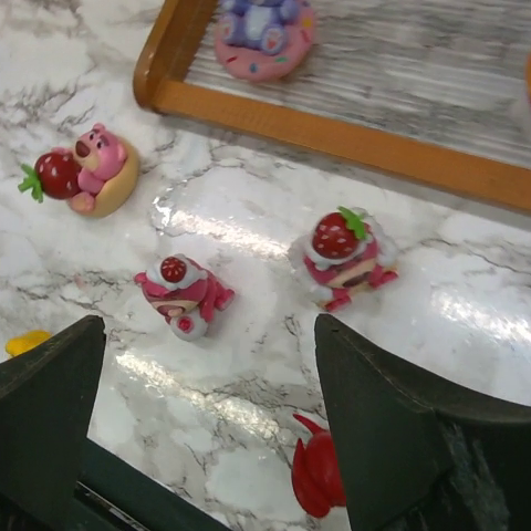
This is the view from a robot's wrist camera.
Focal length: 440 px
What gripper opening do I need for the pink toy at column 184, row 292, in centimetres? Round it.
3 cm.
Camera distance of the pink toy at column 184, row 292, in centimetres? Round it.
23 cm.
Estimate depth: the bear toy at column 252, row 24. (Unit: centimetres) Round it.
25 cm.
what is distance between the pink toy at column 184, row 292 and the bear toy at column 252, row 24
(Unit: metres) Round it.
0.16 m.
